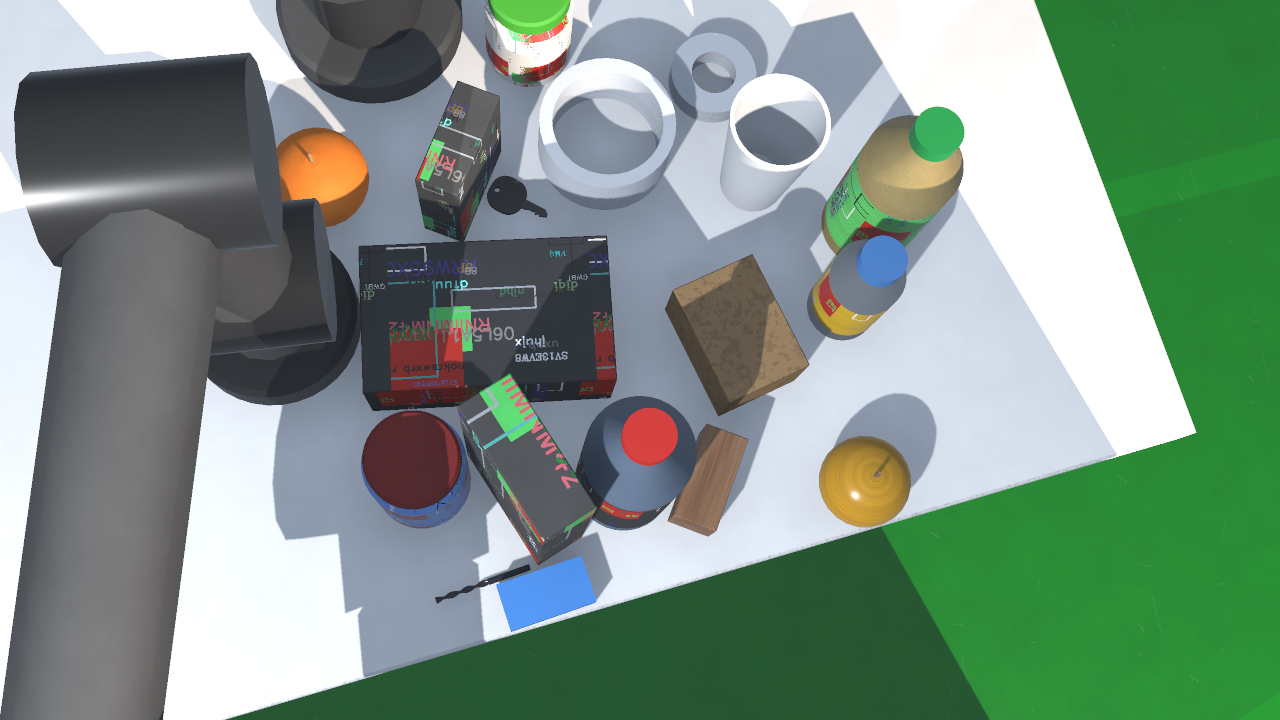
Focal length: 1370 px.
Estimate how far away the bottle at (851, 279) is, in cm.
87.5
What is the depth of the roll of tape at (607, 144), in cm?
93.5
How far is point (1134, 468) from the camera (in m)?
1.602
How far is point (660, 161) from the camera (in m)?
0.927
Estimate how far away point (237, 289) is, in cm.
72.7
